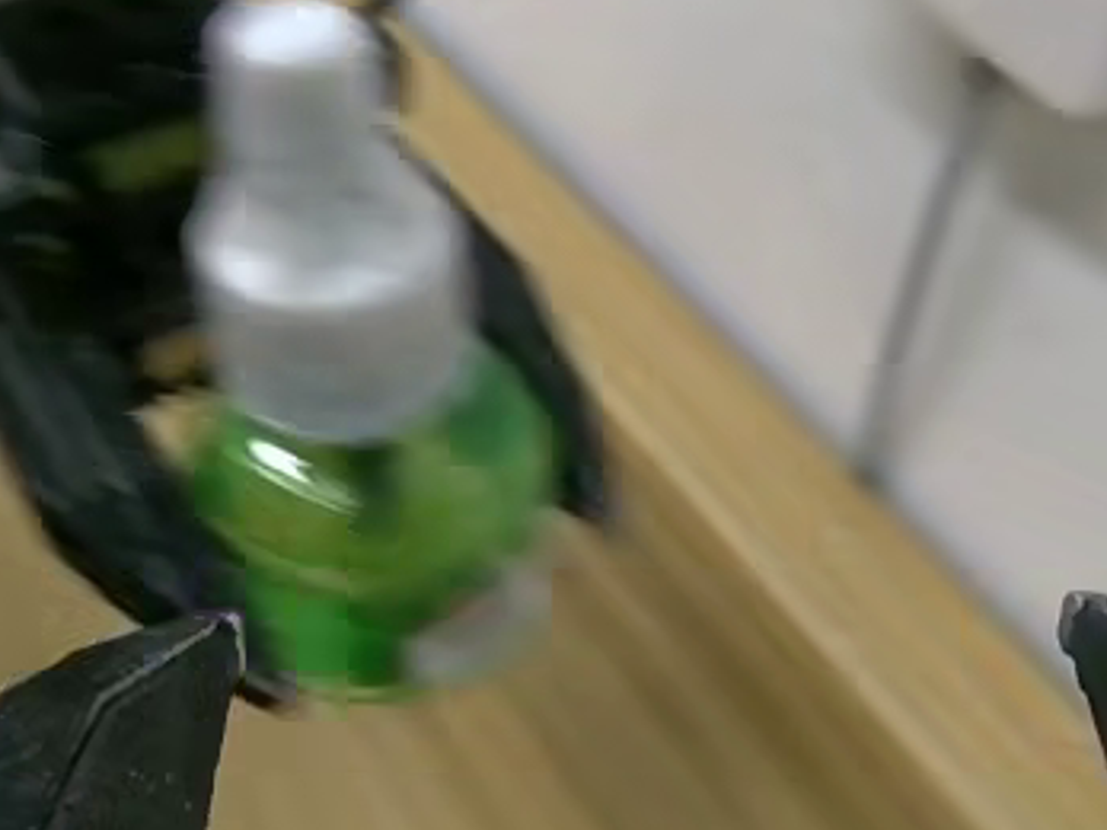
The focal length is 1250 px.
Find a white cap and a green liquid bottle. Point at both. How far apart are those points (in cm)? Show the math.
White cap: pixel (330, 253), depth ≈ 11.9 cm
Green liquid bottle: pixel (371, 467), depth ≈ 13.9 cm
Difference in the image plane ≈ 2.0 cm
Depth difference = 13.9 - 11.9 = 2.0 cm
Straight-line distance = sqrt(difference in the image plane^2 + depth difference^2) = sqrt(2.0^2 + 2.0^2) = 2.8 cm
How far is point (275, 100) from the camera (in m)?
0.108
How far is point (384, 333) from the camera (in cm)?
12.4
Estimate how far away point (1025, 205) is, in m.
0.313
